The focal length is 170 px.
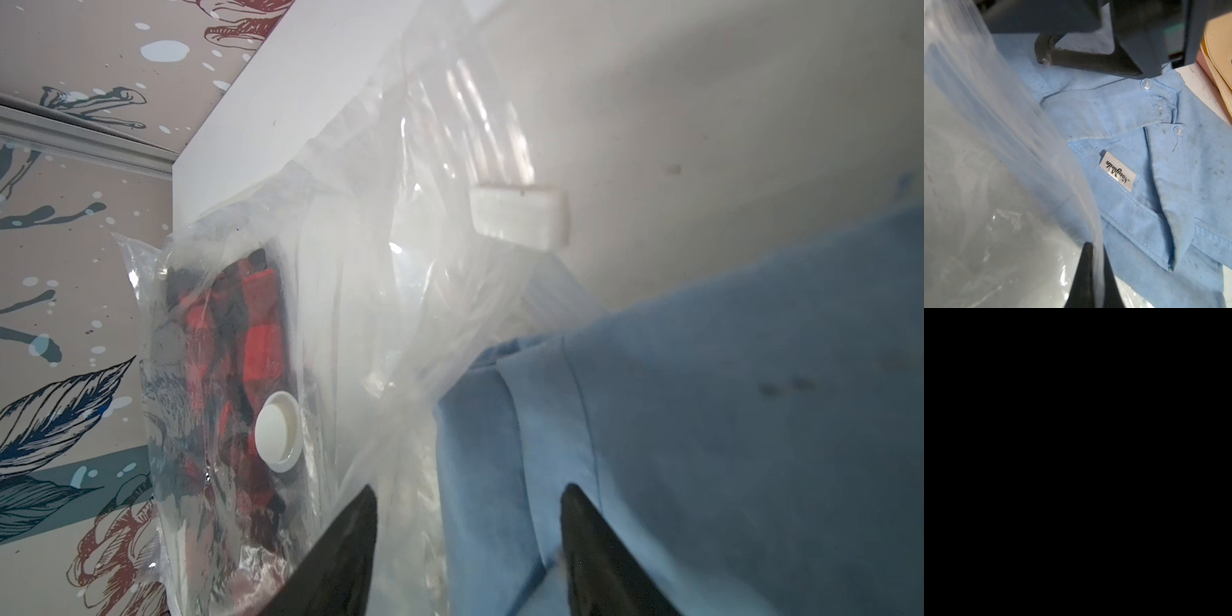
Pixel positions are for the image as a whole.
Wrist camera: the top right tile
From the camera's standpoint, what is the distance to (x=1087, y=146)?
0.469 feet

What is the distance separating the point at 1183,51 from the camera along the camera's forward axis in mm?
72

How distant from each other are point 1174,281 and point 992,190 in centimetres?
15.3

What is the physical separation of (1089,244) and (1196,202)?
0.118 m

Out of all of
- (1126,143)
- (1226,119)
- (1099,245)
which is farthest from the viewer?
(1226,119)

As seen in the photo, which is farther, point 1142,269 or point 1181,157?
point 1181,157

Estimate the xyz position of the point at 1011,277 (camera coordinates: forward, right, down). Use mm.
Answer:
(122, -44, 78)

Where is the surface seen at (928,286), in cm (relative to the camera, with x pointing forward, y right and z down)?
(11.2, -8.8, 7.4)

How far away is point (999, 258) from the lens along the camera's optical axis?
4.84 inches

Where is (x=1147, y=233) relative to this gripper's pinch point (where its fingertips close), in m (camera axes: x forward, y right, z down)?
(0.037, 0.047, 0.010)

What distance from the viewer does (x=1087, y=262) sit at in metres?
0.078

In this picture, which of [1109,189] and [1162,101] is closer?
[1109,189]

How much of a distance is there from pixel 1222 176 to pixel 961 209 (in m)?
0.221

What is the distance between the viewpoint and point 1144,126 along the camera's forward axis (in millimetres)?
153

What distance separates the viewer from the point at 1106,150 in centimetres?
14.6

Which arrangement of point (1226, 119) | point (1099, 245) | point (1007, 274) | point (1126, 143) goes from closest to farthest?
point (1099, 245)
point (1007, 274)
point (1126, 143)
point (1226, 119)

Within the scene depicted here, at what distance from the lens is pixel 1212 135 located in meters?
0.168

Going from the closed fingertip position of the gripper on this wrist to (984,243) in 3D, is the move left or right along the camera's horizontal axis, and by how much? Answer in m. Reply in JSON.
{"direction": "left", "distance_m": 0.070}

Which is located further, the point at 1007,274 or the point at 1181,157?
the point at 1181,157

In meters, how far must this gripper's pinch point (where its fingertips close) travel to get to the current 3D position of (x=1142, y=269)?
0.063

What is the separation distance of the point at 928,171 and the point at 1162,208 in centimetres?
17.3

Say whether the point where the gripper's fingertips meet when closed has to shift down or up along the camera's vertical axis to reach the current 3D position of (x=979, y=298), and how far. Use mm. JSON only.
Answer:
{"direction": "down", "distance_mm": 36}

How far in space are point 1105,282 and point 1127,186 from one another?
0.274 feet

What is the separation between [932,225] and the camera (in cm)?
11.9

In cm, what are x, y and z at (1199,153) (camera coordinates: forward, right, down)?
(16.2, 12.2, 0.0)

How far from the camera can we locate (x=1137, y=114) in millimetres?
153

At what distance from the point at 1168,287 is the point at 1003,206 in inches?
5.39
